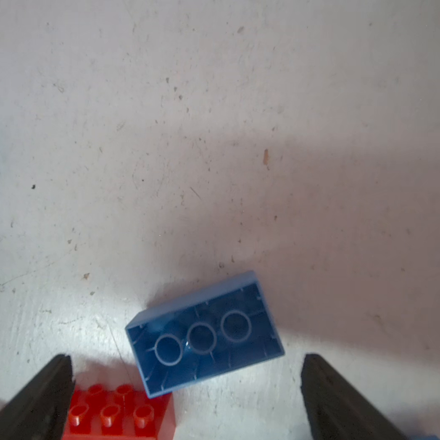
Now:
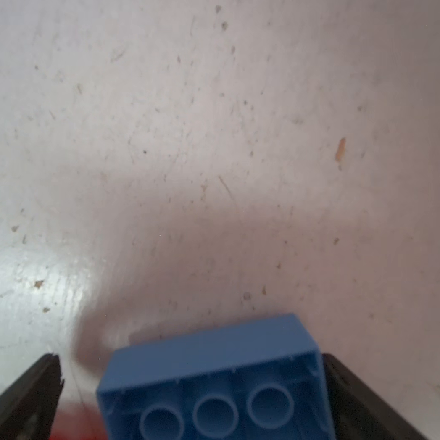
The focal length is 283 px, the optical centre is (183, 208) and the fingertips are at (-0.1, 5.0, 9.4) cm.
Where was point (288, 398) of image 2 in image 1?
[247, 319]
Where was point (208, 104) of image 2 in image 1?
[177, 144]
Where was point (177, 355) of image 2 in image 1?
[175, 306]
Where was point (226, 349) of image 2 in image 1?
[205, 296]
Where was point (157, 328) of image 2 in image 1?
[164, 296]
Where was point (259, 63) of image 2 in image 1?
[205, 114]
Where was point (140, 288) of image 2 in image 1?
[150, 270]
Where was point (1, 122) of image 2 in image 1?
[57, 177]
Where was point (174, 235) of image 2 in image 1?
[167, 230]
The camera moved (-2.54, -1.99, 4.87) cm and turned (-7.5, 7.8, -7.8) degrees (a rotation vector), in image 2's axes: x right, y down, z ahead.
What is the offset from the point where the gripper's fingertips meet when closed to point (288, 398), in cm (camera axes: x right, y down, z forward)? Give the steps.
Same point in image 1: (247, 319)
Lens distortion: small
Corrected for the turn = (247, 319) rotated by (7.5, -7.8, 7.8) degrees = (194, 281)
Parallax in y = 281 - 398 = -117 px
Pixels from centre = 281 - 208 = 73 px
Depth = (focal length · move down - pixels from centre · move ahead) / parallax = (283 · (-1.99) - 73 · 4.87) / (-117) = (-563.17 - 355.51) / (-117) = -918.68 / (-117) = 7.9 cm
Right of the camera ≈ 2.9 cm
Down from the camera ≈ 5.0 cm
Offset = (right, down, depth) - fingertips = (2.9, 5.0, 7.9) - (-0.1, 5.0, 9.4) = (3.0, 0.0, -1.5) cm
Between the fingers? maybe
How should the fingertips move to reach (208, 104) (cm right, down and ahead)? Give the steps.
Same point in image 1: (177, 144)
Lens distortion: small
Corrected for the turn = (177, 144) rotated by (7.5, -7.8, 7.8) degrees = (149, 100)
Parallax in x = 149 - 208 = -59 px
Pixels from centre = 149 - 183 = -34 px
Depth = (focal length · move right - pixels from centre · move ahead) / parallax = (283 · (-2.54) - (-34) · 4.87) / (-59) = (-718.82 - (-165.58)) / (-59) = -553.24 / (-59) = 9.4 cm
Right of the camera ≈ 0.8 cm
Down from the camera ≈ -3.2 cm
Offset = (right, down, depth) - fingertips = (0.8, -3.2, 9.4) - (-0.1, 5.0, 9.4) = (0.9, -8.2, 0.0) cm
Between the fingers? no
